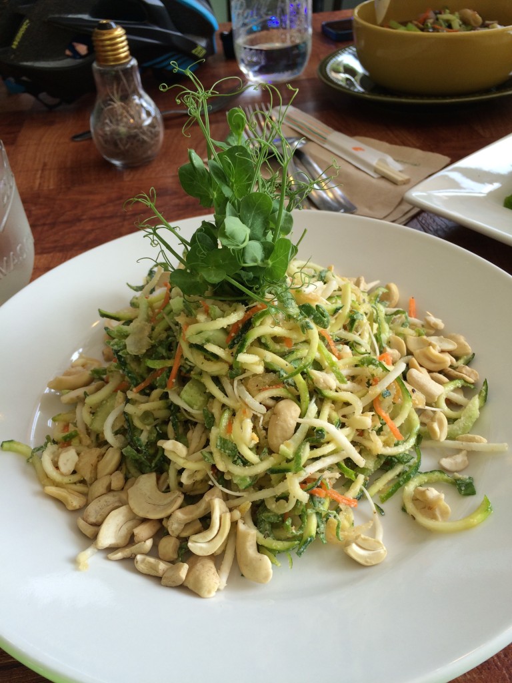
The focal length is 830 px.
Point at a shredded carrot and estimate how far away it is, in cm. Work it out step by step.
Position in the image: (334, 495)
Endpoints: (310, 489), (357, 503)
Apparent size = √((357 − 310)² + (503 − 489)²) = 49 px
Actual size ≈ 2.3 cm
Distance = focal length × actual size ÷ apparent size = 830 × 2.3 ÷ 49 = 39.0 cm
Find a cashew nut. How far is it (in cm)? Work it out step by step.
Position in the image: (251, 555)
Endpoints: (238, 519), (261, 582)
Apparent size = √((261 − 238)² + (582 − 519)²) = 67 px
Actual size ≈ 3.0 cm
Distance = focal length × actual size ÷ apparent size = 830 × 3.0 ÷ 67 = 37.2 cm
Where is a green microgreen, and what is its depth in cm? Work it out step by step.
Position in the image: (235, 207)
Endpoints: (229, 299), (241, 84)
Apparent size = √((241 − 229)² + (299 − 84)²) = 215 px
Actual size ≈ 10.0 cm
Distance = focal length × actual size ÷ apparent size = 830 × 10.0 ÷ 215 = 38.6 cm
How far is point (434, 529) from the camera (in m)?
0.373
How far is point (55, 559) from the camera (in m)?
0.369
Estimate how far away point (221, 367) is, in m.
0.410
